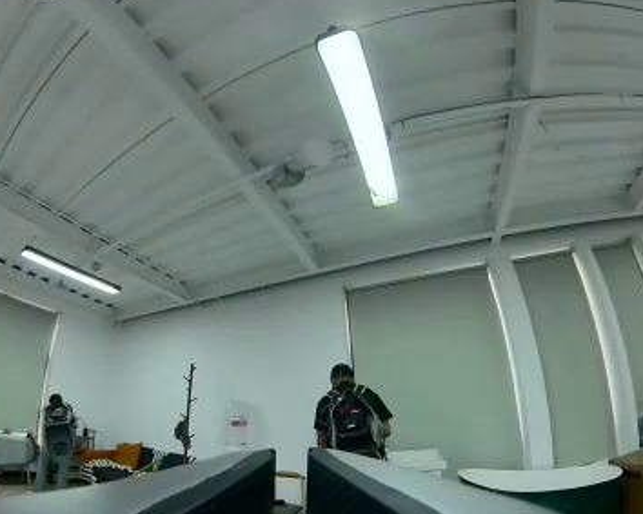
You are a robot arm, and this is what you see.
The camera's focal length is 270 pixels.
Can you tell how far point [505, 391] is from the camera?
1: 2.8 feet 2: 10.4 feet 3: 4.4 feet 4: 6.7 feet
4
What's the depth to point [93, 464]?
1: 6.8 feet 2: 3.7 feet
1
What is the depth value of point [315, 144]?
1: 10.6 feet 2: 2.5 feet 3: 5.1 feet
3
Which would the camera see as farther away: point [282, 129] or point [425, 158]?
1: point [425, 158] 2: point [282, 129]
1
